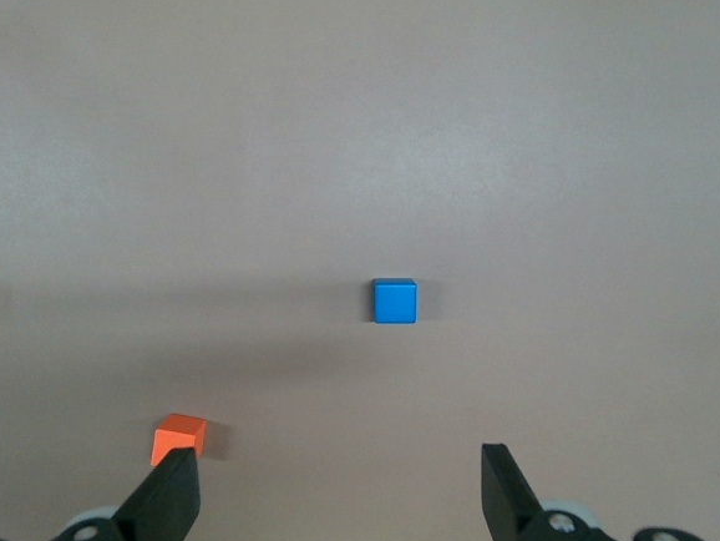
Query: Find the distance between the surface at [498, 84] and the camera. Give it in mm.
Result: ~593 mm
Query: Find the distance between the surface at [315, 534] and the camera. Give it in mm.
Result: ~662 mm
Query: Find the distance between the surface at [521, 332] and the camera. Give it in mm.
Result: ~629 mm
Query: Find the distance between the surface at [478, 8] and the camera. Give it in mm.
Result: ~582 mm
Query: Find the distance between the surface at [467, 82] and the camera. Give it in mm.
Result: ~593 mm
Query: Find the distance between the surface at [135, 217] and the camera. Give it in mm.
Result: ~612 mm
